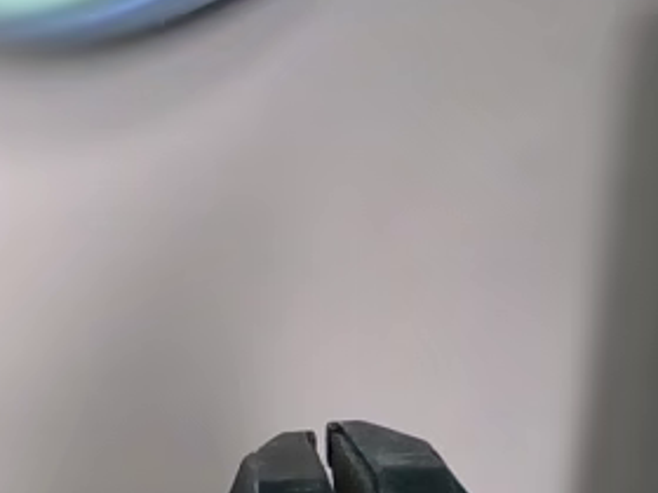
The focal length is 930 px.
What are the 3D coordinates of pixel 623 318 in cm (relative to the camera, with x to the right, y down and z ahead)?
(5.9, 1.5, 19.4)

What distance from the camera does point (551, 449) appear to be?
18.5 cm

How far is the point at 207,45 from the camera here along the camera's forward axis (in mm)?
259

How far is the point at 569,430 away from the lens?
186 mm

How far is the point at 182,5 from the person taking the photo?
0.859 feet

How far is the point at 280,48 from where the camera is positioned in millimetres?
249

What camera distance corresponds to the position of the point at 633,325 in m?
0.193

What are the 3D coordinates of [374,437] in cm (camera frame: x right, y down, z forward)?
(0.4, 1.8, 8.8)

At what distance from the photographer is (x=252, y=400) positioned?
0.209 metres

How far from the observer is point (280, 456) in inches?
3.28

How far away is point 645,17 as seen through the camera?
0.225 m
